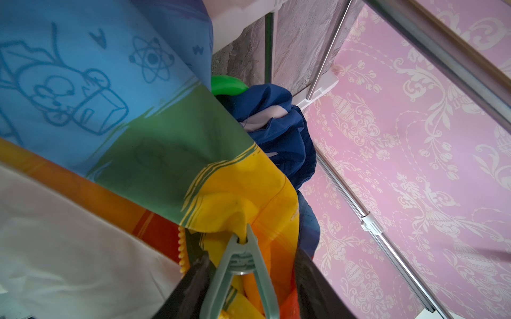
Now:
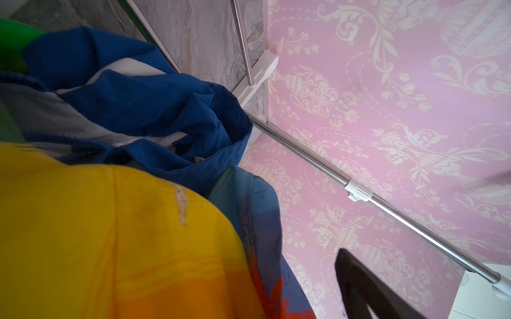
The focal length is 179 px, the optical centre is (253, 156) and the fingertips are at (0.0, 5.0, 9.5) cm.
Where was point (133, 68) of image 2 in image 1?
[278, 113]
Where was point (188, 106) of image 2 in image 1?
[289, 137]
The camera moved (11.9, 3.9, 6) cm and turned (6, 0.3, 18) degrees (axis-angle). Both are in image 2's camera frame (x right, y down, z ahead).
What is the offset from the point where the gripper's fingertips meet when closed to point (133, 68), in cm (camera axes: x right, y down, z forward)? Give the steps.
Match in image 1: (278, 113)
Lens distortion: small
With the camera's turn undone = (278, 113) rotated by (-6, -0.3, -18) degrees = (265, 127)
Shift in x = 265 − 133 = 132 px
Pixels from centre = 265 − 253 = 12 px
Depth = (focal length × move right − pixels from centre × move ahead) / shift = (179 × 11.9 − 12 × 6) / 132 = (2130.1 − 72) / 132 = 2058.1 / 132 = 15.6 cm
Right of the camera ≈ -10.4 cm
Down from the camera ≈ -7.2 cm
Offset = (right, down, depth) − fingertips = (-10.4, -7.2, 15.6) − (0.0, 5.0, 9.5) = (-10.4, -12.2, 6.1) cm
Between the fingers? no
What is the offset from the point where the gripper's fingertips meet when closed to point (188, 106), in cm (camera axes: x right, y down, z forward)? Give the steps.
Match in image 1: (289, 137)
Lens distortion: small
With the camera's turn undone = (289, 137) rotated by (-6, -0.3, -18) degrees = (283, 146)
Shift in x = 283 − 188 = 95 px
Pixels from centre = 283 − 253 = 30 px
Depth = (focal length × move right − pixels from centre × move ahead) / shift = (179 × 11.9 − 30 × 6) / 95 = (2130.1 − 180) / 95 = 1950.1 / 95 = 20.5 cm
Right of the camera ≈ -7.5 cm
Down from the camera ≈ -5.4 cm
Offset = (right, down, depth) − fingertips = (-7.5, -5.4, 20.5) − (0.0, 5.0, 9.5) = (-7.5, -10.4, 11.0) cm
Between the fingers? no
